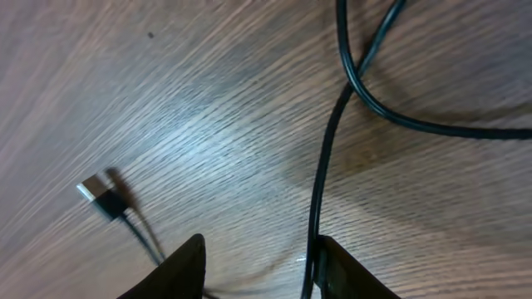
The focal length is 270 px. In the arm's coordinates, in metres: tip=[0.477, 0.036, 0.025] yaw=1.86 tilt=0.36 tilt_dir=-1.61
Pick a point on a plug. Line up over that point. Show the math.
Plug: at (100, 198)
Spot straight below the gripper: (289, 200)
Gap right in the image ~ -0.117 m
Gap up in the image ~ -0.018 m
Image right, in the arm's axes = (cos(yaw), sin(yaw)) = (cos(1.86), sin(1.86)) = (-0.285, 0.958)
Image up, in the arm's axes = (-sin(yaw), cos(yaw)) = (-0.958, -0.285)
Move = gap right * image right + gap up * image up = -0.117 * (-0.285, 0.958) + (-0.018) * (-0.958, -0.285) = (0.051, -0.107) m
New position = tip + move = (0.477, 0.036) + (0.051, -0.107) = (0.528, -0.071) m
Length of the move = sqrt(0.051**2 + (-0.107)**2) = 0.119 m
Lined up already (within 0.02 m)? 0.119 >= 0.02, so no
